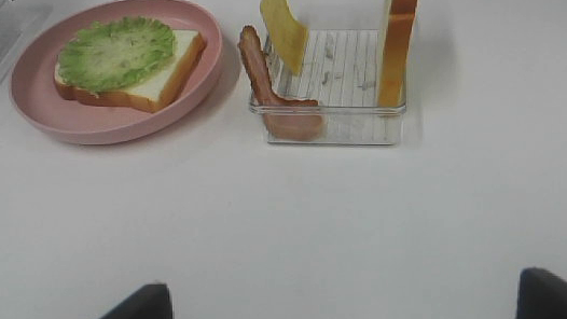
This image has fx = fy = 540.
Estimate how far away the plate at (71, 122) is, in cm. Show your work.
Real size ≈ 19.9 cm
Opposite edges: (14, 103), (221, 40)
Size in the image = sqrt((221 - 14)^2 + (103 - 40)^2) = 216 px
Distance from the camera = focal length * real size / size in the image = 540 * 19.9 / 216 = 49.8 cm
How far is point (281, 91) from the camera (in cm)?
52.7
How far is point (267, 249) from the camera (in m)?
0.41
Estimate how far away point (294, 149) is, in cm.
48.1
